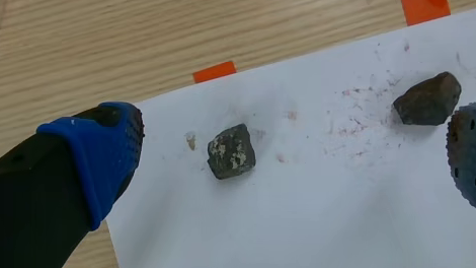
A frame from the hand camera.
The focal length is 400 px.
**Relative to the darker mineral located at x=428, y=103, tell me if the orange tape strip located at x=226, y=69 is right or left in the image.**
left

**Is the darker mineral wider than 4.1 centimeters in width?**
no

